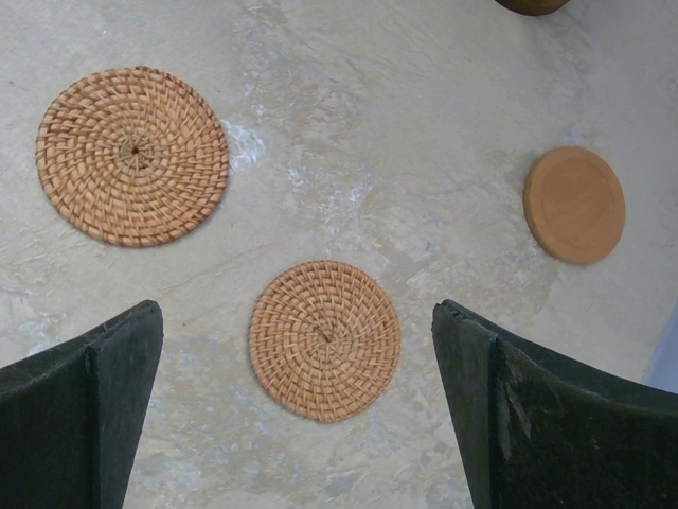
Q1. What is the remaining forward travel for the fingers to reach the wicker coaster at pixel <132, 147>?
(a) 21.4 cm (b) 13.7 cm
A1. b

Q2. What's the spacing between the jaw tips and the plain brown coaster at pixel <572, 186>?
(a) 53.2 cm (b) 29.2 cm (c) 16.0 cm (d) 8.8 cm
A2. b

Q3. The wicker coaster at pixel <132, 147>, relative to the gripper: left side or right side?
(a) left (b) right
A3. a

